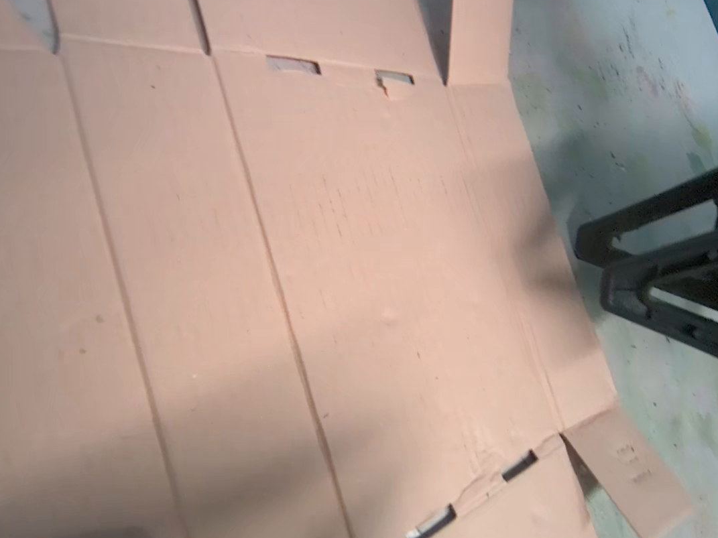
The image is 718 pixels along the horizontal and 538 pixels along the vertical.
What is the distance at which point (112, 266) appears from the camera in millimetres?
110

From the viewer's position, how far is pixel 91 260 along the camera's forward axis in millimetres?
108

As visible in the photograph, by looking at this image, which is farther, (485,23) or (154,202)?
(485,23)

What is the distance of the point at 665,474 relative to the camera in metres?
0.19

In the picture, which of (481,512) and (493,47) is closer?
(481,512)

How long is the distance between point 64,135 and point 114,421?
0.07m

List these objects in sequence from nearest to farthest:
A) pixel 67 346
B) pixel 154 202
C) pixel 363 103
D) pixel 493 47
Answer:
pixel 67 346 < pixel 154 202 < pixel 363 103 < pixel 493 47

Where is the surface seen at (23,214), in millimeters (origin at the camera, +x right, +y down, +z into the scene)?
(-76, -11, 104)

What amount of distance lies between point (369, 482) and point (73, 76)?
0.423 ft

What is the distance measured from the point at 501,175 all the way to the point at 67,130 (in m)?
0.16

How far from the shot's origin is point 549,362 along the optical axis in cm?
18.9

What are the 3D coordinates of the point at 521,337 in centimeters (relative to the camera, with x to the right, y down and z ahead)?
(6.7, 2.7, 18.3)

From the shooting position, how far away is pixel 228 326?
121 mm

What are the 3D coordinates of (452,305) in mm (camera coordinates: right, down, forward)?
(35, 14, 167)

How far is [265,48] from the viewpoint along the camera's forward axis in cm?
15.5

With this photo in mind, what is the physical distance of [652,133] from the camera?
1.043 feet

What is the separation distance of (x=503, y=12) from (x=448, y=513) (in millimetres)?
202

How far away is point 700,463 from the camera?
236 mm

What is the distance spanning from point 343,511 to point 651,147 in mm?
311

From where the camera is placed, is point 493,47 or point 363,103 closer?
point 363,103

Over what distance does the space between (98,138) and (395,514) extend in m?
0.13

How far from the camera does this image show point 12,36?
4.52 inches

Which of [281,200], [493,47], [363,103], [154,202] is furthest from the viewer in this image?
[493,47]
